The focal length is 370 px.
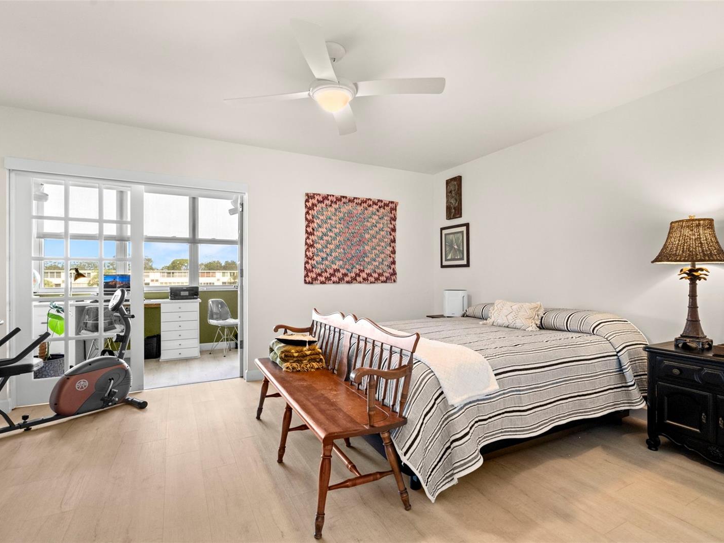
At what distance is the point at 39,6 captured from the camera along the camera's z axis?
6.86ft

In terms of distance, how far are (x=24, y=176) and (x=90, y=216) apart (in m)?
0.58

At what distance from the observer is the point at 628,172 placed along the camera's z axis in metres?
3.16

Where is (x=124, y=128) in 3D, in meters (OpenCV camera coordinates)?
(-2.35, -1.42, 3.78)

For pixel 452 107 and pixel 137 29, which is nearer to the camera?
pixel 137 29

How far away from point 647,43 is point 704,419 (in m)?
2.37

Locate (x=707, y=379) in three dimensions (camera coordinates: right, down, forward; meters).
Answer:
(2.10, 0.65, 2.21)

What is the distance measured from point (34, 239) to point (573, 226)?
5088mm

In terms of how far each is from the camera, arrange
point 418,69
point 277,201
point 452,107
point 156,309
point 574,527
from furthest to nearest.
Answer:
point 156,309
point 277,201
point 452,107
point 418,69
point 574,527

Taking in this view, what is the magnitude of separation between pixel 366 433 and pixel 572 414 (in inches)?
61.2

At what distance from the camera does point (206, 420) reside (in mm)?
3128

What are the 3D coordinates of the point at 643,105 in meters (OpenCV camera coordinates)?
(2.34, -1.38, 3.05)

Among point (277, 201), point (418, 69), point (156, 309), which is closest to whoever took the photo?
point (418, 69)

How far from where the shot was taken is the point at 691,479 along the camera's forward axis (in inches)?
83.6

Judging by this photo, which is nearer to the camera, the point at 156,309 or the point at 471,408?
the point at 471,408

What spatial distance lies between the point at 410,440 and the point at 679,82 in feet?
10.9

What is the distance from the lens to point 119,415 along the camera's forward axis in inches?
127

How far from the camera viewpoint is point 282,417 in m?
3.18

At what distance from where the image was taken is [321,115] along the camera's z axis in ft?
11.4

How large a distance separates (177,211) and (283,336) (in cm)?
427

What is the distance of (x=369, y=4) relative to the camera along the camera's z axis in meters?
2.01

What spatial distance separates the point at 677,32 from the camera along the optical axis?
2.21 m

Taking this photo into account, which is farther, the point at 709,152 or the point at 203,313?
the point at 203,313
